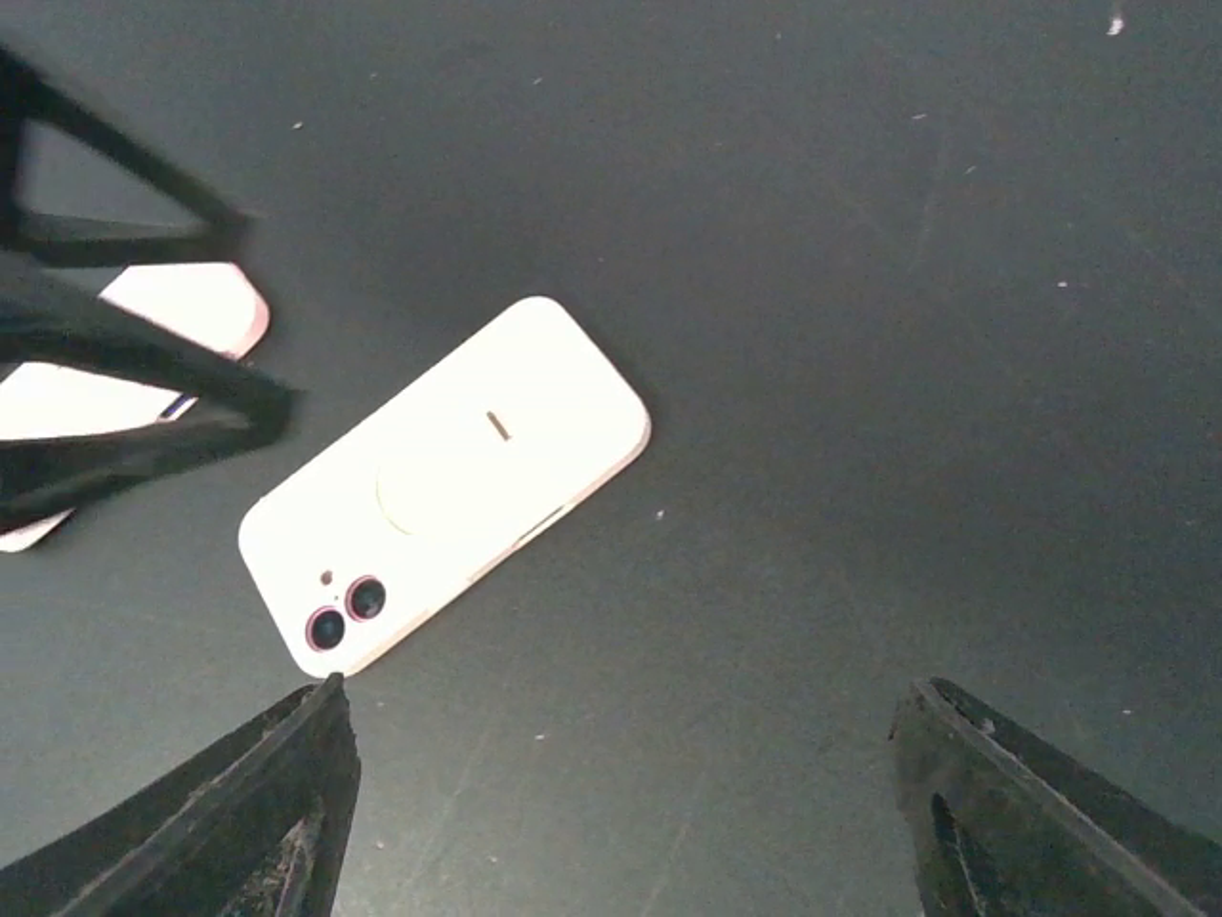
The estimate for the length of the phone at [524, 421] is 152 mm.
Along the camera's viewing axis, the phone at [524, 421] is 269 mm out.
